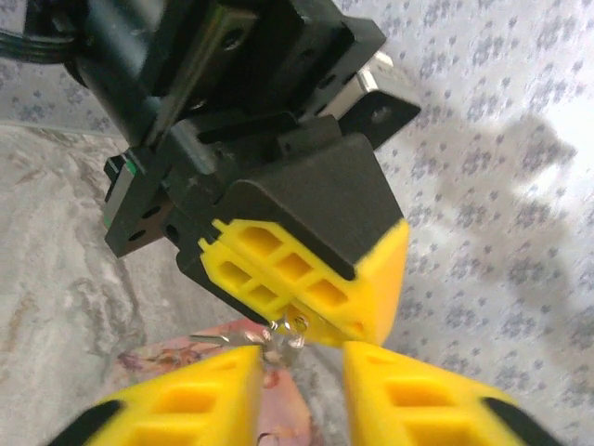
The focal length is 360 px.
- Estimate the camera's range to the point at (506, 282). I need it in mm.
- I'd estimate 538 mm.
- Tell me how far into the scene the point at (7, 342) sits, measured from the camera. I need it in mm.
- The depth is 357 mm.
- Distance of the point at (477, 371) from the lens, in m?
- 0.562 m, roughly.
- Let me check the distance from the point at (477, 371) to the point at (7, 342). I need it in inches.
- 24.2 in
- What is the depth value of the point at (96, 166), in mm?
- Maybe 591 mm.
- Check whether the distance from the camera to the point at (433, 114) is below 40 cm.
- no
